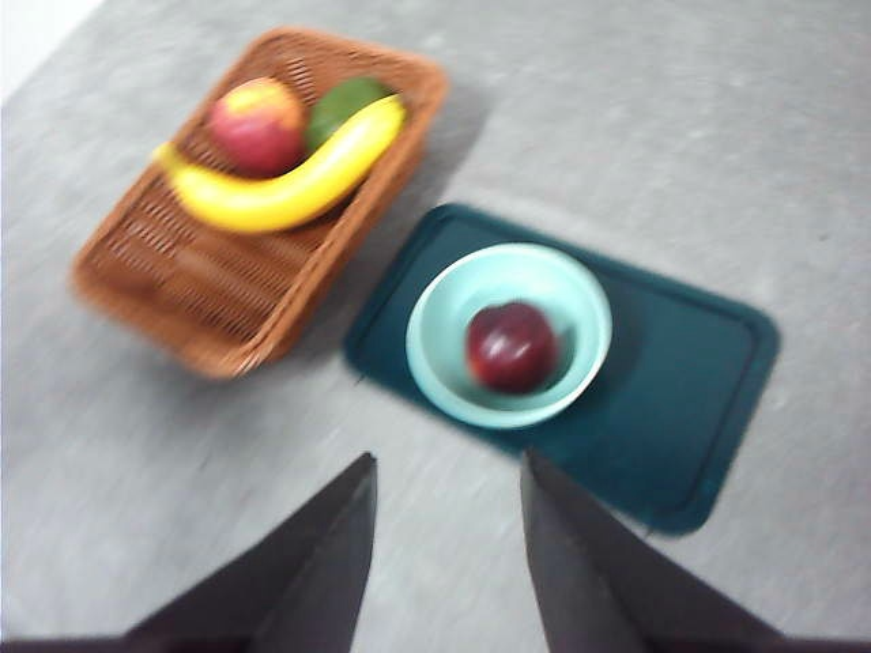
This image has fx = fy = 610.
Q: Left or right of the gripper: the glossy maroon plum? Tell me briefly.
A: Right, that's it.
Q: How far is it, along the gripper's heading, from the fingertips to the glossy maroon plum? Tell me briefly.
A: 0.230 m from the fingertips.
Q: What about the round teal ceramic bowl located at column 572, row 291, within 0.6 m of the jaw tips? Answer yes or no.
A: Yes.
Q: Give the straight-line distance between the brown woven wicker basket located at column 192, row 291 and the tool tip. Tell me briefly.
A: Around 0.424 m, I'd say.
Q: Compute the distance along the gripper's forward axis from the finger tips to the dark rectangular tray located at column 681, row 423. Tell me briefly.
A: 0.229 m forward.
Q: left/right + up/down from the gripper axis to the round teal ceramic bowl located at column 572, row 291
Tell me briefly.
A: It's 0.079 m to the right and 0.049 m down.
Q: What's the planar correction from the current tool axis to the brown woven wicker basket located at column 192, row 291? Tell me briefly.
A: Move 0.202 m to the left and 0.081 m down.
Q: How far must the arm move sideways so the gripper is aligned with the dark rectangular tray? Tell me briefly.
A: I'd say 0.145 m to the right.
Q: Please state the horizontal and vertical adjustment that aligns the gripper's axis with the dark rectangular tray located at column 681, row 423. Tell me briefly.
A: Shift 0.145 m to the right and 0.123 m down.
